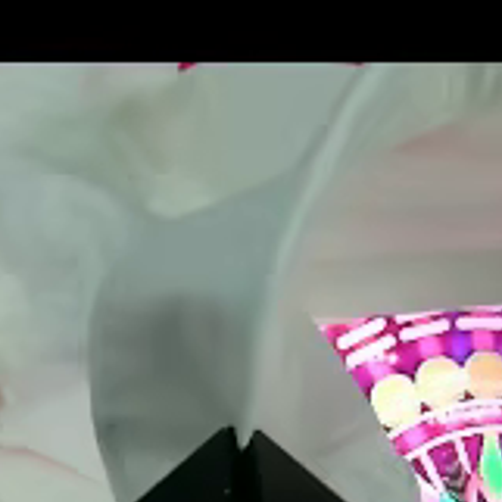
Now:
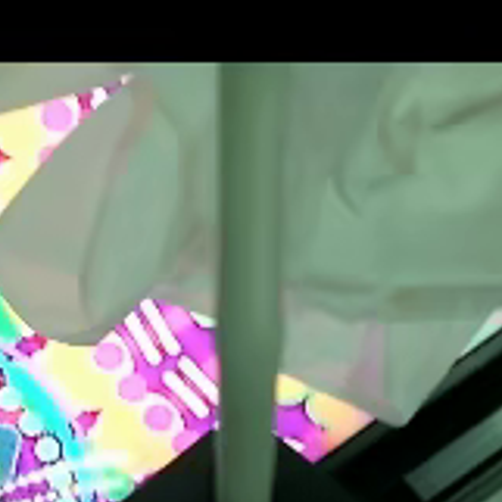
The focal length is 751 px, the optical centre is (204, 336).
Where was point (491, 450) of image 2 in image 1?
out of view
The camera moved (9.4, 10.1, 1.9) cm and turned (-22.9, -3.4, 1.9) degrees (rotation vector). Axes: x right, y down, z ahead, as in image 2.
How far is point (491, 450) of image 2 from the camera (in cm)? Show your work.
Same point in image 1: out of view, so can't triangulate
Depth by eye ≈ 49.1 cm
